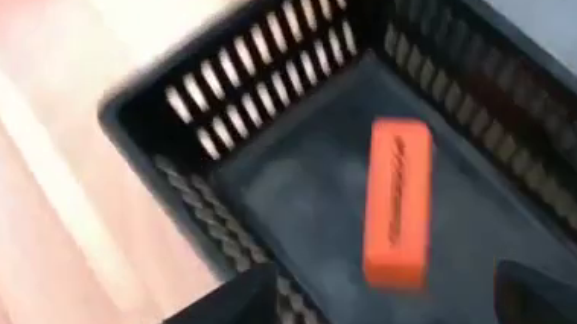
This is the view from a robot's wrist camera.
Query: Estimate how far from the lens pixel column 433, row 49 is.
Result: Close to 17.9 centimetres.
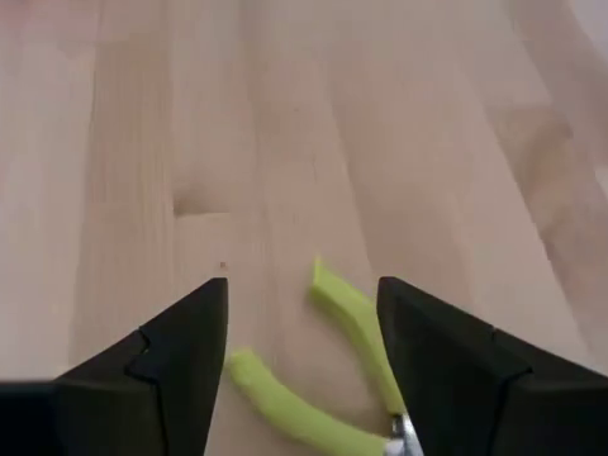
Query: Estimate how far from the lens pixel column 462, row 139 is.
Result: Close to 24.2 centimetres.
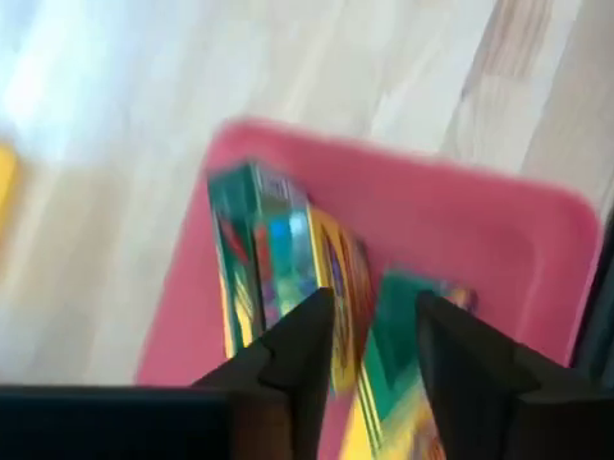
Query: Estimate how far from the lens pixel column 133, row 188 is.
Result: Close to 32.2 centimetres.
